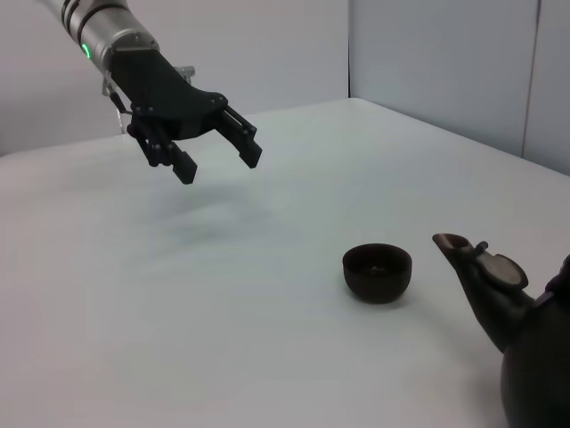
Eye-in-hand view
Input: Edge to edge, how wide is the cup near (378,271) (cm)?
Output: 4.8 centimeters
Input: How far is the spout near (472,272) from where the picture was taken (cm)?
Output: 29.9 centimeters
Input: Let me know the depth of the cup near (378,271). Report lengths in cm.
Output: 41.5 centimeters
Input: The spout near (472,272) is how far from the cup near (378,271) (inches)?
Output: 4.8 inches
